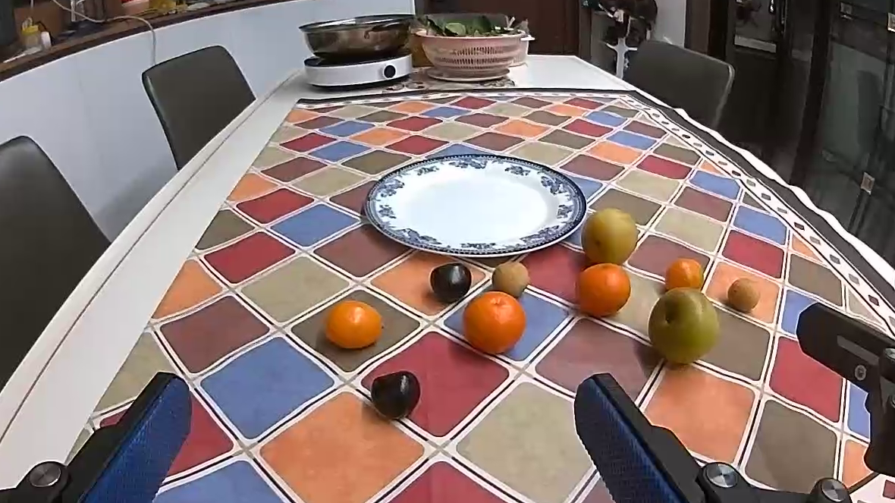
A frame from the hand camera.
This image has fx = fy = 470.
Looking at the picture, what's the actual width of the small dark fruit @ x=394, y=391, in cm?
3 cm
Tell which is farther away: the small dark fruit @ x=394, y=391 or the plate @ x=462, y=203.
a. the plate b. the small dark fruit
a.
